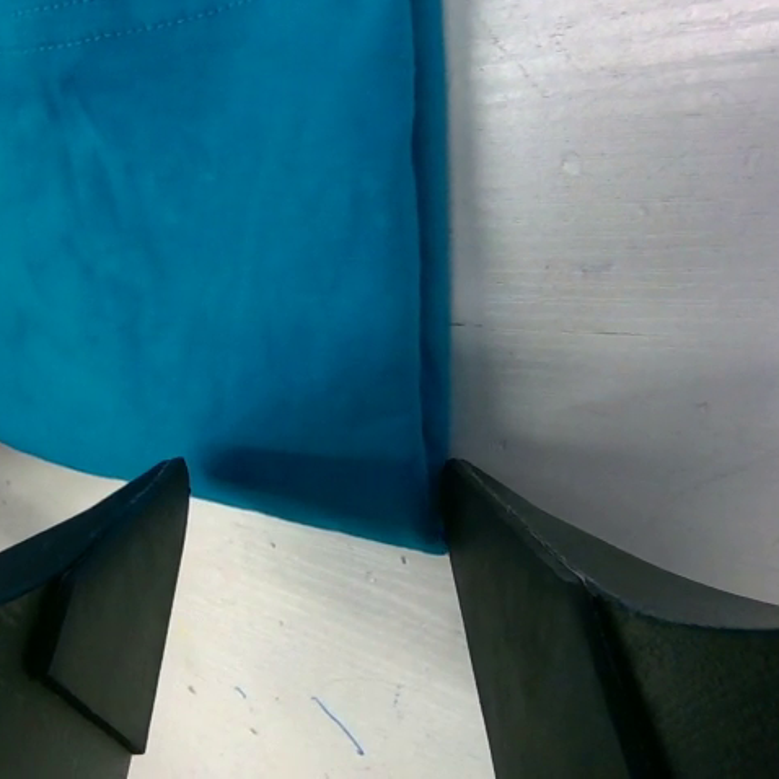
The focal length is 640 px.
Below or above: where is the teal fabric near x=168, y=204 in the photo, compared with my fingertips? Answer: above
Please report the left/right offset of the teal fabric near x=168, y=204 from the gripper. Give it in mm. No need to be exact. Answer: left 36 mm
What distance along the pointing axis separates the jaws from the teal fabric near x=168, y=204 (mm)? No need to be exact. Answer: 56 mm
